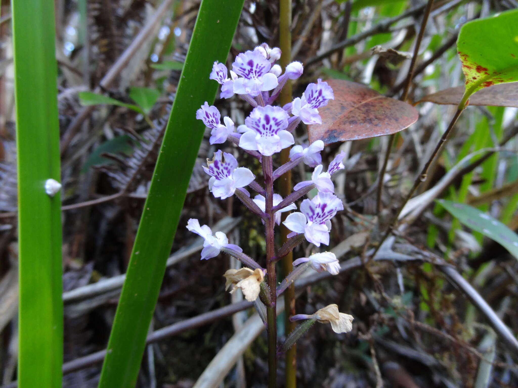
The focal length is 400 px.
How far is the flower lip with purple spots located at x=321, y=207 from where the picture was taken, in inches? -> The camera sees the flower lip with purple spots located at x=321, y=207 at a depth of 3.7in.
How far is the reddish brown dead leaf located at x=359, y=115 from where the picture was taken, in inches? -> The camera sees the reddish brown dead leaf located at x=359, y=115 at a depth of 4.3in.
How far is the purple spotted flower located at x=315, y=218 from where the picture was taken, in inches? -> The camera sees the purple spotted flower located at x=315, y=218 at a depth of 3.8in.
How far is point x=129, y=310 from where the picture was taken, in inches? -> The camera sees point x=129, y=310 at a depth of 4.5in.
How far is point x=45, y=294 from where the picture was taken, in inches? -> The camera sees point x=45, y=294 at a depth of 4.5in.
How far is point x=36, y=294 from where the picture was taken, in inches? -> The camera sees point x=36, y=294 at a depth of 4.4in.
